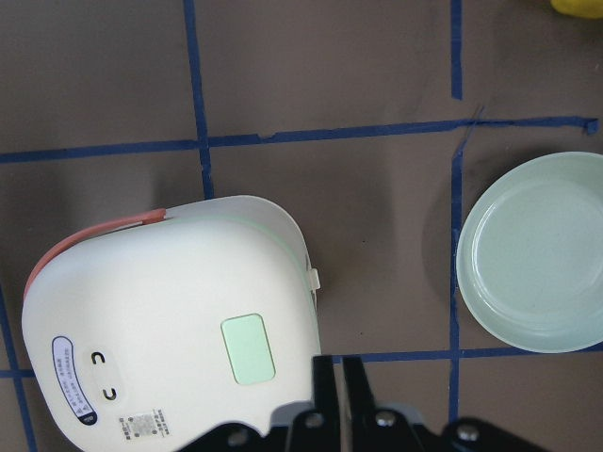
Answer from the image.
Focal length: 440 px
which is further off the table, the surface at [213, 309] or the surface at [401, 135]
the surface at [213, 309]

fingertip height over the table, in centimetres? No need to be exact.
approx. 28 cm

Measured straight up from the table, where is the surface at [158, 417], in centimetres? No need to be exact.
approx. 18 cm

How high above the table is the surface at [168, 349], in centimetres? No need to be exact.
approx. 19 cm

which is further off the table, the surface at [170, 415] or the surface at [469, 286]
the surface at [170, 415]

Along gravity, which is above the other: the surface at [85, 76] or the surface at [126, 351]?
the surface at [126, 351]

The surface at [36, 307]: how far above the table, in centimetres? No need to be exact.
approx. 18 cm

